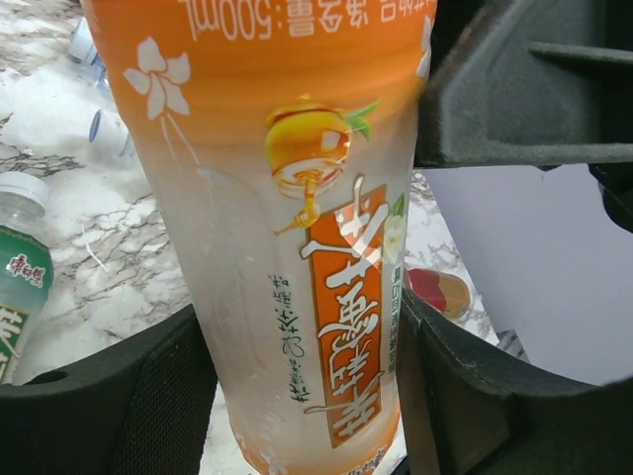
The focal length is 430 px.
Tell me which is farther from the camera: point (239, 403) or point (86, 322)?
point (86, 322)

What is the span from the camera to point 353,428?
12.6cm

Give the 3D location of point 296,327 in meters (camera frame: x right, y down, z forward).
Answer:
(-0.005, 0.021, 0.100)

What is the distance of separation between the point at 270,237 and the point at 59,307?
0.275m

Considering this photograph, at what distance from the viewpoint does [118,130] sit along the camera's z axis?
327mm

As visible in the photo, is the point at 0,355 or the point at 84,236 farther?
the point at 84,236

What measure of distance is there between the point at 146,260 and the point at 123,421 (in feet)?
0.979

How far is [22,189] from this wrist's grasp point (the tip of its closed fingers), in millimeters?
217

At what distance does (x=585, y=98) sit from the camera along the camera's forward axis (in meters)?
0.103

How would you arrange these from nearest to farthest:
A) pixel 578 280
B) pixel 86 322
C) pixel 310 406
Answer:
pixel 310 406, pixel 86 322, pixel 578 280

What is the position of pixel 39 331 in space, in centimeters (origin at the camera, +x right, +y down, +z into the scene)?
(-18.2, 6.2, 28.5)

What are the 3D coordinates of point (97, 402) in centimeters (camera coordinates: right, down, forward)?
(-3.3, 2.5, 6.6)

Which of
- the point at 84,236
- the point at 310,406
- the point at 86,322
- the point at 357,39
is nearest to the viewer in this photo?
the point at 357,39

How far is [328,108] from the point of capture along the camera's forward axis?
7.1 centimetres

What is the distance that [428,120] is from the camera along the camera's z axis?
0.074 m

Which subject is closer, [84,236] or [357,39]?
[357,39]

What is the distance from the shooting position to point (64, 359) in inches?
11.38

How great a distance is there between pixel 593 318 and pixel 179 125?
76.7cm

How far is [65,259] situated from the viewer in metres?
0.312

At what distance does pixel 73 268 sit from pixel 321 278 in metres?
0.283

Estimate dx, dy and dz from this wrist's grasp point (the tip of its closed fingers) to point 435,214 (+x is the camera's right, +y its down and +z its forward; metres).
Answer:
(0.207, -0.060, 0.579)

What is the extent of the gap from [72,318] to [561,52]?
0.321 metres

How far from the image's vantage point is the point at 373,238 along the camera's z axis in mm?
93

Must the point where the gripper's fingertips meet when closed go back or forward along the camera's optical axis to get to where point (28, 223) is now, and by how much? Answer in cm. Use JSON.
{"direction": "forward", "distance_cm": 12.6}

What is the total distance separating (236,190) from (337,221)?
20 millimetres

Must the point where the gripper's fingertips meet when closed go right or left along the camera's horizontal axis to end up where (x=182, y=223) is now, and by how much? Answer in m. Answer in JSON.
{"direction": "left", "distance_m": 0.026}

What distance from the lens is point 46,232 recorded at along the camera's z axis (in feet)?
1.017
